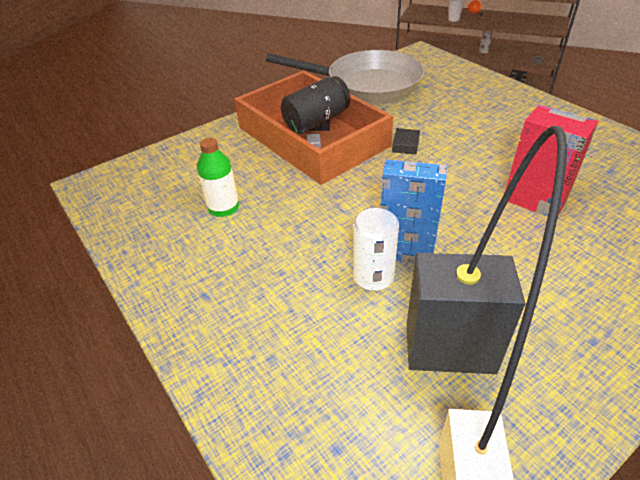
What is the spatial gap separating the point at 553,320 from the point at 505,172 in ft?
1.20

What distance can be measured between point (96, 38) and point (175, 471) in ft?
11.32

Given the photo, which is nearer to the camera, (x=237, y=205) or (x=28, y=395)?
(x=237, y=205)

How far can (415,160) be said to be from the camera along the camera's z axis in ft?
3.35

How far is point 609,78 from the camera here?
2.89 m

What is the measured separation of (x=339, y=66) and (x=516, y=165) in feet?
2.02

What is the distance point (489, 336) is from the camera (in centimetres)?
59.8

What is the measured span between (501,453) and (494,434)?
0.78 inches

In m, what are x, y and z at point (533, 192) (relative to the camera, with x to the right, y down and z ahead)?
(0.380, -0.085, 0.865)

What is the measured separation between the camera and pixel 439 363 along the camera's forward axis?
64.9cm

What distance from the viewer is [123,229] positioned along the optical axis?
905 mm

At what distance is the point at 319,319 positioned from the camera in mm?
737

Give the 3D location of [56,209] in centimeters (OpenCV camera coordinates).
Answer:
(-121.2, -14.0, 223.6)

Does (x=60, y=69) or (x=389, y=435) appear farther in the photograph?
(x=60, y=69)

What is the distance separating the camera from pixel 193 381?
2.203ft

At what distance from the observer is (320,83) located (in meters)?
1.00

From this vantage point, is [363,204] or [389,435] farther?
[363,204]
